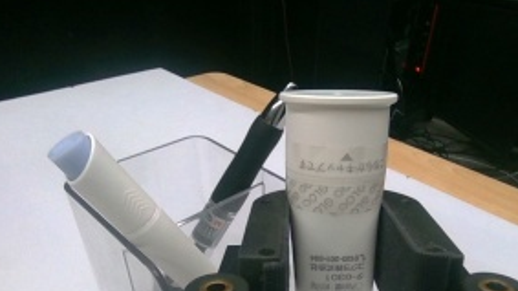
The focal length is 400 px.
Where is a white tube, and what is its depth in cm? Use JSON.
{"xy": [101, 180], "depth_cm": 10.0}
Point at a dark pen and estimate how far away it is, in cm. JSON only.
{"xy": [266, 132], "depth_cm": 14.3}
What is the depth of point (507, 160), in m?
1.709
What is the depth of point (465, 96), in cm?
185.9
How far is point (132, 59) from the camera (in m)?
0.994
